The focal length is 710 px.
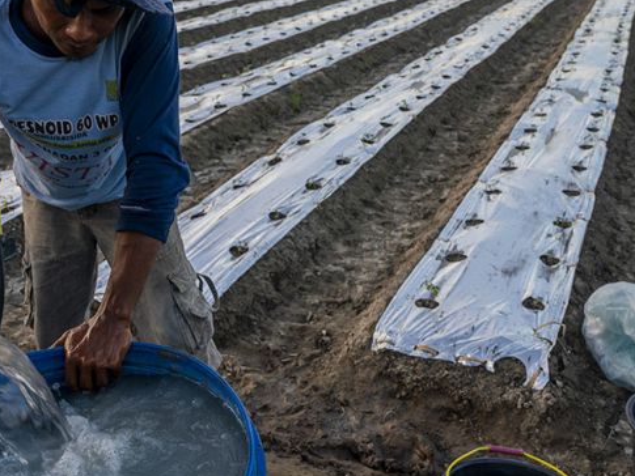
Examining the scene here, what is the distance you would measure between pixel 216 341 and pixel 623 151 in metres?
3.51

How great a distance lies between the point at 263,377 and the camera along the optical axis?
2713 millimetres

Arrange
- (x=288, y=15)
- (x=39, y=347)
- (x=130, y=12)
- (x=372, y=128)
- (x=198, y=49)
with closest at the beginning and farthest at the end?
(x=130, y=12), (x=39, y=347), (x=372, y=128), (x=198, y=49), (x=288, y=15)

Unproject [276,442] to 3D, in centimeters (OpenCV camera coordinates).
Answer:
(-14, 69, 242)

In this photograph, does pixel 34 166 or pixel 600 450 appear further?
pixel 600 450

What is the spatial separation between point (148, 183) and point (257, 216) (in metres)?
2.16

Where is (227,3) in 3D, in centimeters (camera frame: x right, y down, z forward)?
(-126, -327, 977)

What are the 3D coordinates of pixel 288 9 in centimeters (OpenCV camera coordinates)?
(-39, -310, 957)

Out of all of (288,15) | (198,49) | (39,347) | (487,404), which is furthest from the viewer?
(288,15)

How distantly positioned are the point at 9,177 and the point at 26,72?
111 inches

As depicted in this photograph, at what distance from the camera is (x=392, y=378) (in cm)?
266

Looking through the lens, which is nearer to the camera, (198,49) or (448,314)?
(448,314)

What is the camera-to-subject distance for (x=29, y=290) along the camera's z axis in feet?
6.74

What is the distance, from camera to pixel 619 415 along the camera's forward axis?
2.56 m

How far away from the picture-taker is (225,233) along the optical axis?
3.52 meters

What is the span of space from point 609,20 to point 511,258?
22.2 ft

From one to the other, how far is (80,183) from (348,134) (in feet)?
10.5

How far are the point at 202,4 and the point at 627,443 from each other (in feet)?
27.4

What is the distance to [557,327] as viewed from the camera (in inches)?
109

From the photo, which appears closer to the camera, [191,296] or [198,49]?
[191,296]

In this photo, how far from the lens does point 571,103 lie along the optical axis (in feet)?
18.1

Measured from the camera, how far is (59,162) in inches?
68.9

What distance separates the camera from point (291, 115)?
18.6 feet
